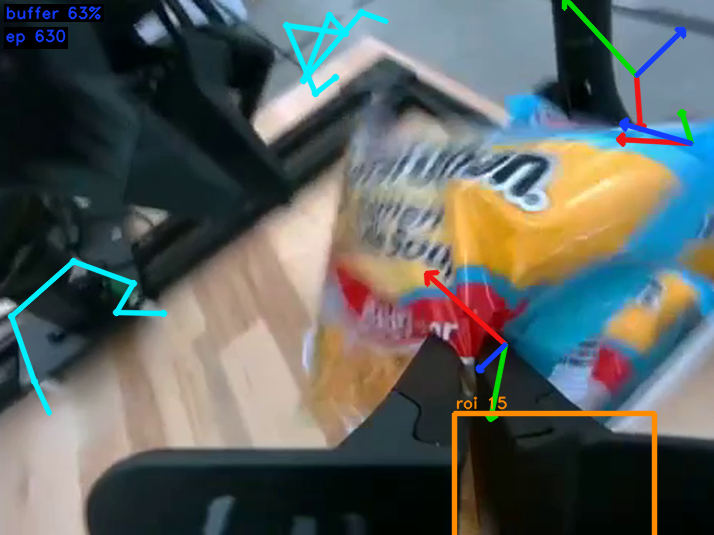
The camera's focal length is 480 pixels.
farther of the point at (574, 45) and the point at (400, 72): The point at (574, 45)
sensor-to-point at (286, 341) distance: 0.369 m
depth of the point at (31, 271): 0.406 m
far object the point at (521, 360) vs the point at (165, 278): The point at (165, 278)
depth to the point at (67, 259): 0.438 m
